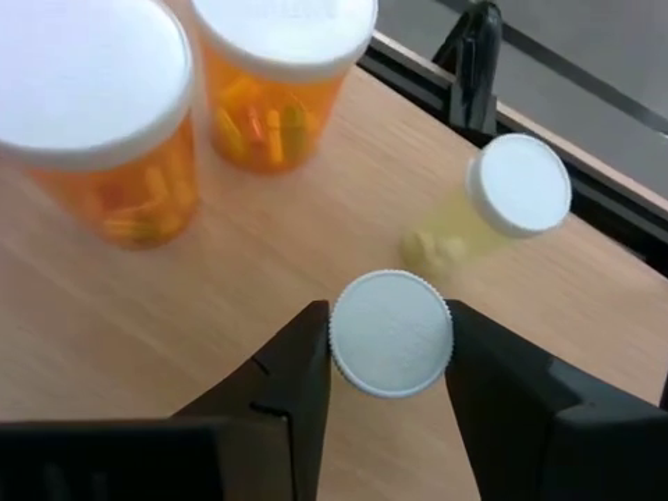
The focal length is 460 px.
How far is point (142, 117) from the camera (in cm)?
8.2
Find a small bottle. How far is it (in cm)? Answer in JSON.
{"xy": [510, 206], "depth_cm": 10.8}
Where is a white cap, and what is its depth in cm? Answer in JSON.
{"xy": [292, 41], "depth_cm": 9.9}
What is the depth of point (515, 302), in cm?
17.1
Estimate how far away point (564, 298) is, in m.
0.177
